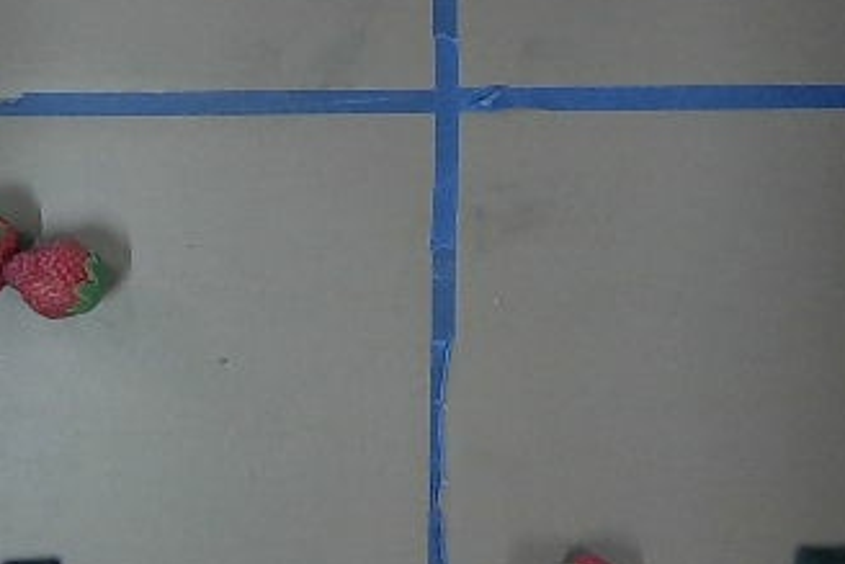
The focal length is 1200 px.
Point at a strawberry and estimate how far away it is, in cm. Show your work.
Position in the image: (60, 276)
Endpoints: (31, 249), (90, 307)
Span in pixels = sqrt((90 - 31)^2 + (307 - 249)^2) = 83 px
Physical span ≈ 3.2 cm
Depth = focal length * physical span / span in pixels = 1200 * 3.2 / 83 = 46.3 cm
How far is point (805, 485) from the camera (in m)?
0.512
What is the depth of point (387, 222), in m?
0.495
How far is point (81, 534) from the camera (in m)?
0.509
